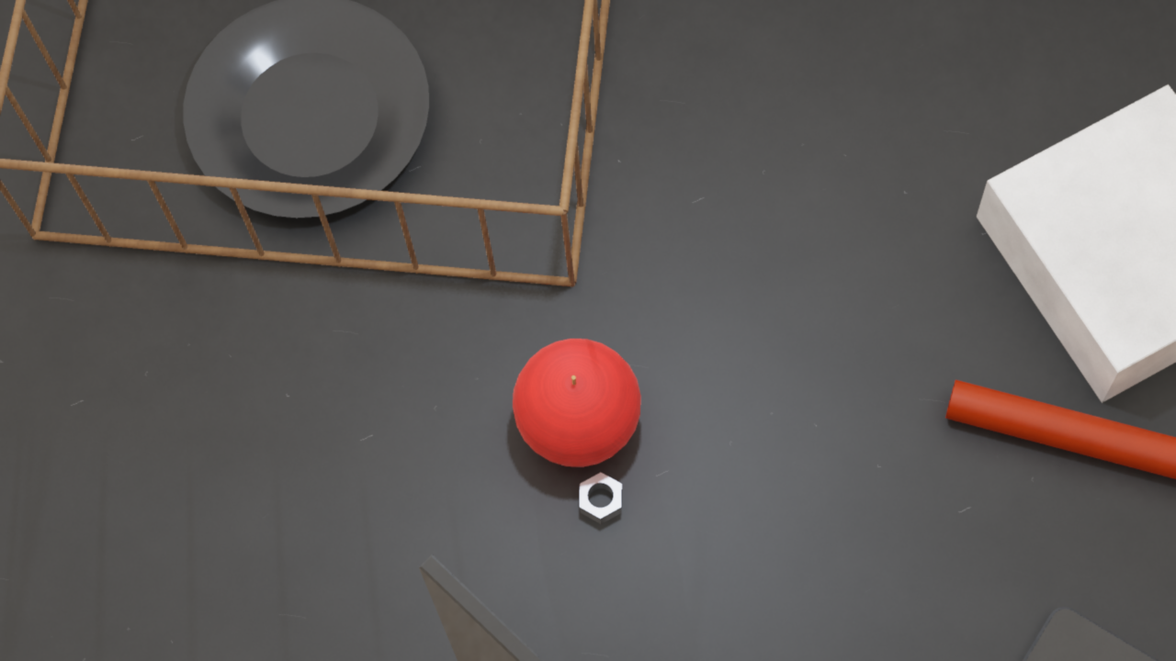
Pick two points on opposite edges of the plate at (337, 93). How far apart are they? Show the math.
Real size: about 16.2 cm
Edges: (188, 80), (428, 101)
Size in pixels = sqrt((428 - 188)^2 + (101 - 80)^2) = 241 px
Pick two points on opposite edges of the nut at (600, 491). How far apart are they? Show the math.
Real size: about 3.2 cm
Edges: (600, 473), (600, 523)
Size in pixels = 523 - 473 = 50 px
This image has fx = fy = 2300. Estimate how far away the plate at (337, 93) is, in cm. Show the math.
Distance = focal length * real size / size in pixels = 2300 * 16.2 / 241 = 154.6 cm
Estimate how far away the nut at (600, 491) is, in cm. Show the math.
Distance = focal length * real size / size in pixels = 2300 * 3.2 / 50 = 147.2 cm
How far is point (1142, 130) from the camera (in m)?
1.446
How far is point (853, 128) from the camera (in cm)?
151.8
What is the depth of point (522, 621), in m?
1.409
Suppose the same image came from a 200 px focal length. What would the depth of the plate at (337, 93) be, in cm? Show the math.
Distance = focal length * real size / size in pixels = 200 * 16.2 / 241 = 13.4 cm
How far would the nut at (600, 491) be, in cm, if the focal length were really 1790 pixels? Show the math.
Distance = focal length * real size / size in pixels = 1790 * 3.2 / 50 = 114.6 cm
